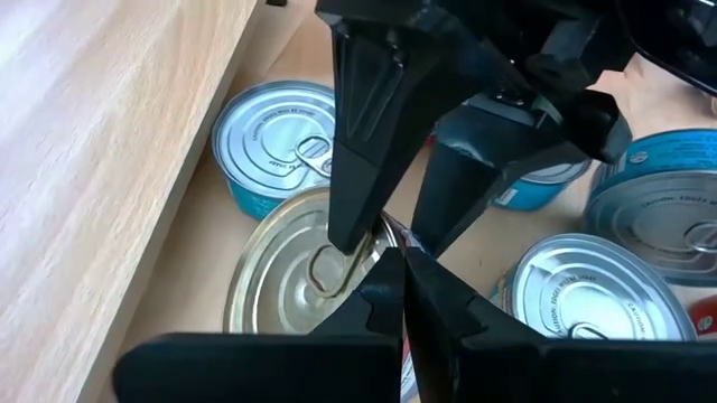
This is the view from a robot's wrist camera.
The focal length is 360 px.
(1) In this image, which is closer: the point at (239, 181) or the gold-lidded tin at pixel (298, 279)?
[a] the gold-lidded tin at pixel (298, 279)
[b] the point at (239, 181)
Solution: [a]
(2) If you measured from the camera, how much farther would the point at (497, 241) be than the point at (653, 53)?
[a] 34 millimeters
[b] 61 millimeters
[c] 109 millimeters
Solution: [c]
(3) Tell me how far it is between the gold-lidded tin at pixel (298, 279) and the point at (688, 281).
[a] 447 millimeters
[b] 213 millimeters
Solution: [b]
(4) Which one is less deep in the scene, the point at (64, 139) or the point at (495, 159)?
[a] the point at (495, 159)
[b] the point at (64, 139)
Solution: [a]
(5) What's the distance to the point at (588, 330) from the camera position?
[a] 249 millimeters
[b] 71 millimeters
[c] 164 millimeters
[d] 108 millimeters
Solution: [c]
